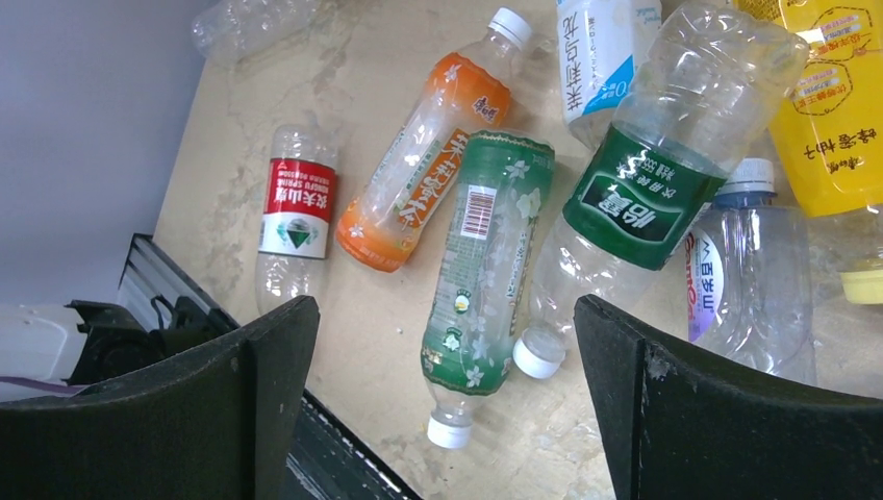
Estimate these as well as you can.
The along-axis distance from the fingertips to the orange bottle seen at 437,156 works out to 18 cm.
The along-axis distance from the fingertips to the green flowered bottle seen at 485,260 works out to 10 cm.
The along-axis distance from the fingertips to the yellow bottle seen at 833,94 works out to 10 cm.
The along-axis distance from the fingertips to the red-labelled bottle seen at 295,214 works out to 21 cm.
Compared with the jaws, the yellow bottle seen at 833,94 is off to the right.
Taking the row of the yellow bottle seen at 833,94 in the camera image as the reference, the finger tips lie below it.
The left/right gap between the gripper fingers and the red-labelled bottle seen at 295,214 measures 14 cm left.
